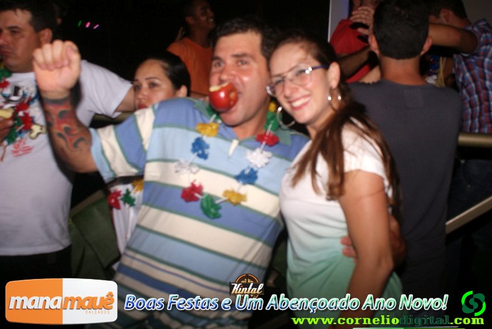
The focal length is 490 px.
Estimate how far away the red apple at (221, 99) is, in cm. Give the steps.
Edge pixels: (223, 83), (223, 112)
Physical size ≈ 6.4 cm
Apparent size = 112 - 83 = 29 px
Depth = focal length × physical size / apparent size = 490 × 6.4 / 29 = 108.1 cm
